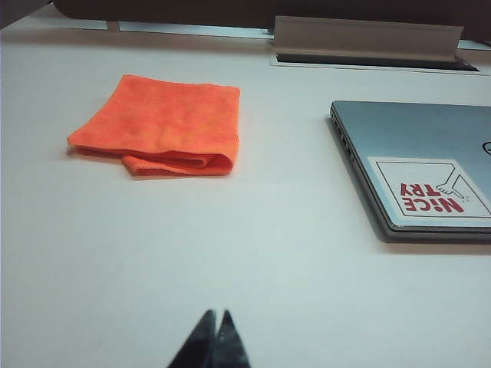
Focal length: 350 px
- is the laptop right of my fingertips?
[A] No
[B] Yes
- [B] Yes
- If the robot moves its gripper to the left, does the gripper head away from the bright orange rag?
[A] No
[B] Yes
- [A] No
